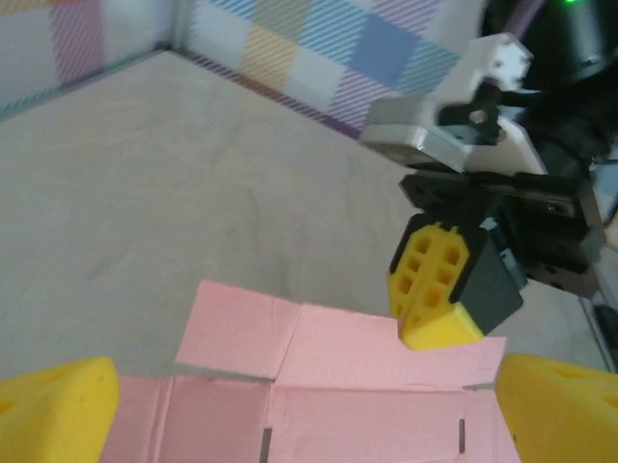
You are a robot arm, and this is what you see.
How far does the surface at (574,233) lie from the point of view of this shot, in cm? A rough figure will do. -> 18 cm.
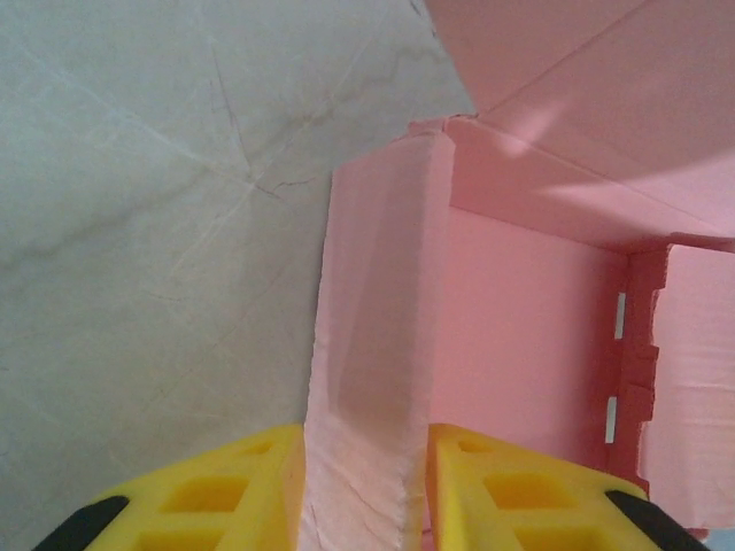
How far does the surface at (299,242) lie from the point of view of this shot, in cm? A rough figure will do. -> 11 cm.
